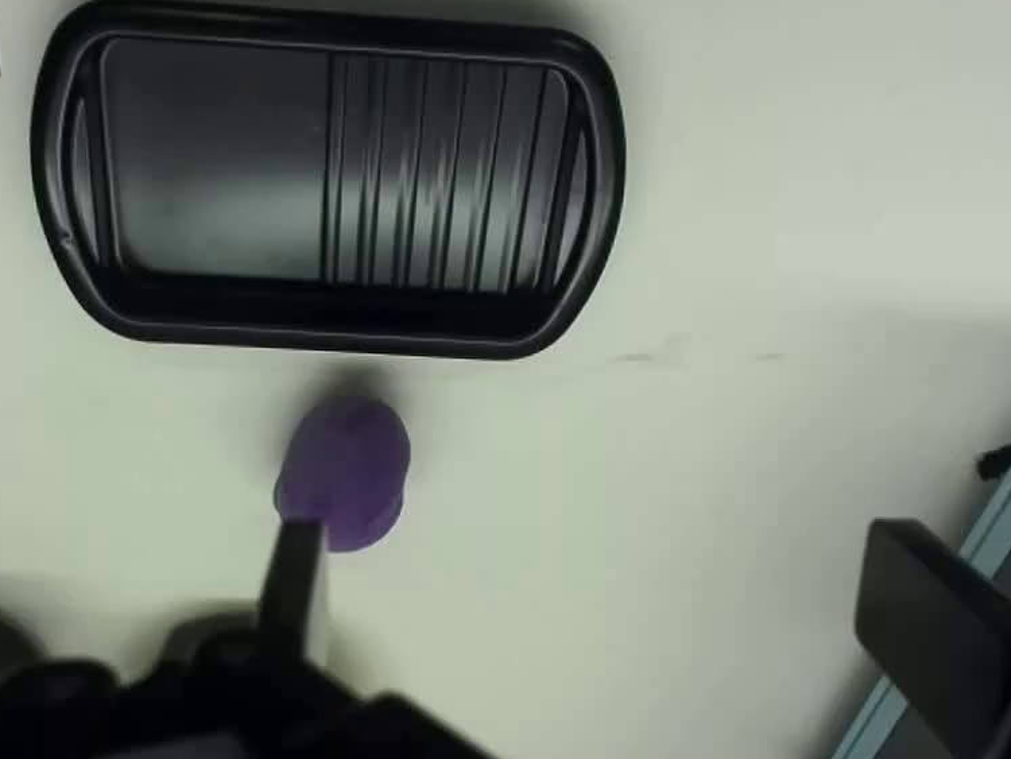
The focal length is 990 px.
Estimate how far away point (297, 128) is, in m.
0.438
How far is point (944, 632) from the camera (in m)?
0.134
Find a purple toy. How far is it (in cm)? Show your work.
Position in the image: (351, 450)
Endpoints: (286, 453), (402, 490)
Apparent span = √((402 - 286)² + (490 - 453)²) = 122 px
Real span ≈ 6.2 cm
Depth = focal length · real span / apparent span = 990 · 6.2 / 122 = 50.3 cm
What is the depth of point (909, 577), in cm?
14.4
